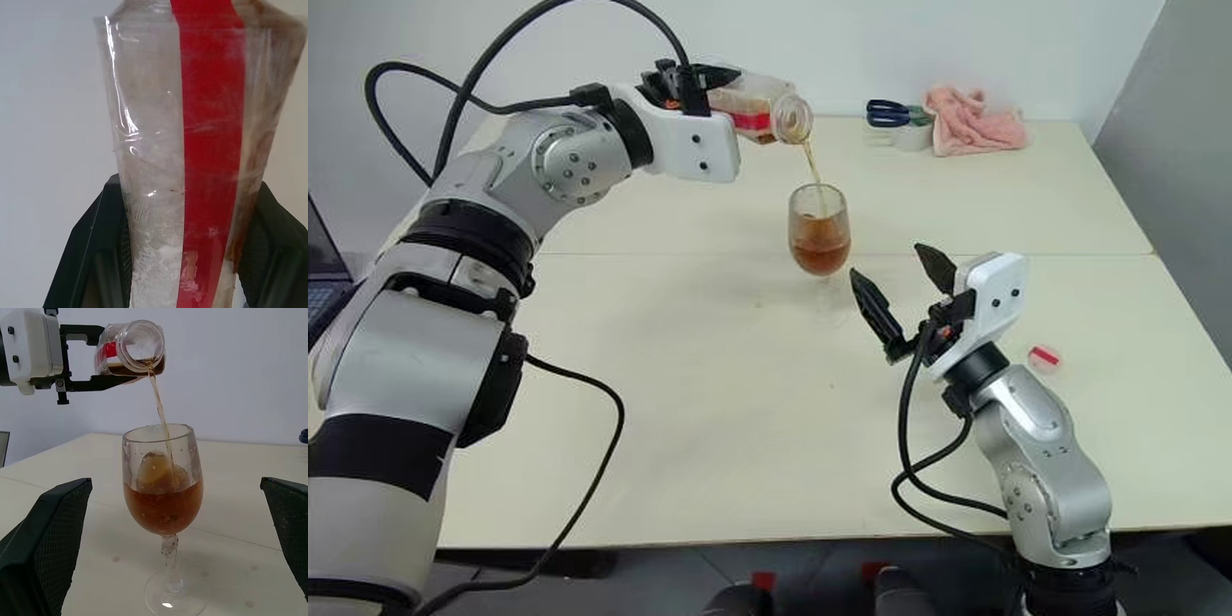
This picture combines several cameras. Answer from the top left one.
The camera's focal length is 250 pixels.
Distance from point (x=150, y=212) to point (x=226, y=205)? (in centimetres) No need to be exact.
about 2 cm
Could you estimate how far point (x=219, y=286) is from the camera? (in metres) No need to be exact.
about 0.08 m
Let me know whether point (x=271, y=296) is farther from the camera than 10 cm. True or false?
false
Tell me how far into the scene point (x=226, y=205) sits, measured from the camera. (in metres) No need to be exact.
about 0.06 m
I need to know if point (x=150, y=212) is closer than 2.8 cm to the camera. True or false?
false
